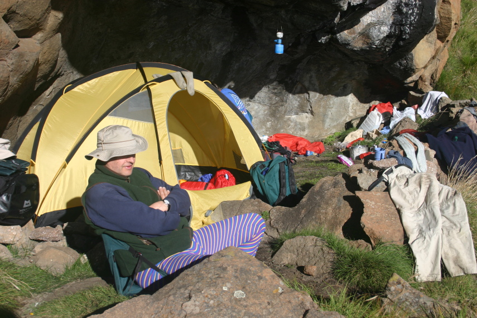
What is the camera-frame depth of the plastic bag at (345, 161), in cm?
657.8
